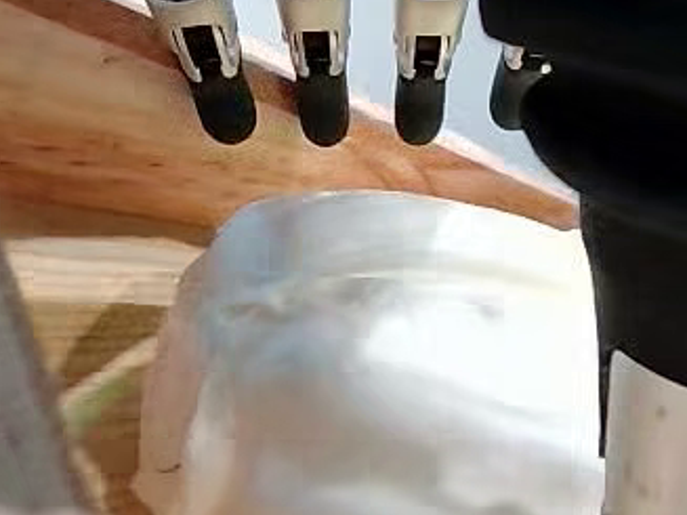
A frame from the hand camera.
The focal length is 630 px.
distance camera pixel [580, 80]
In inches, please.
Approximately 2.3 inches.
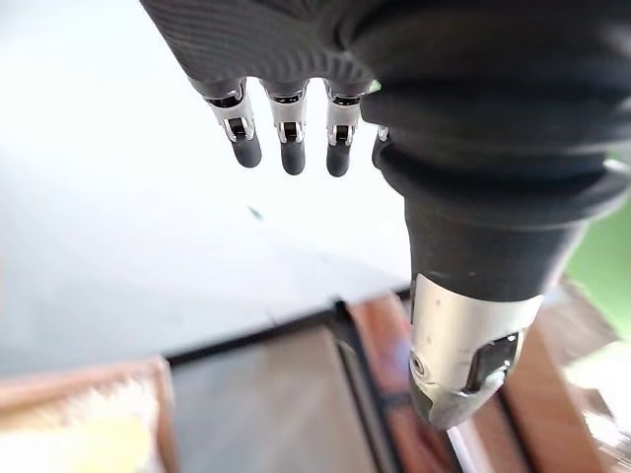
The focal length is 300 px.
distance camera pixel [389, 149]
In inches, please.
Approximately 2.8 inches.
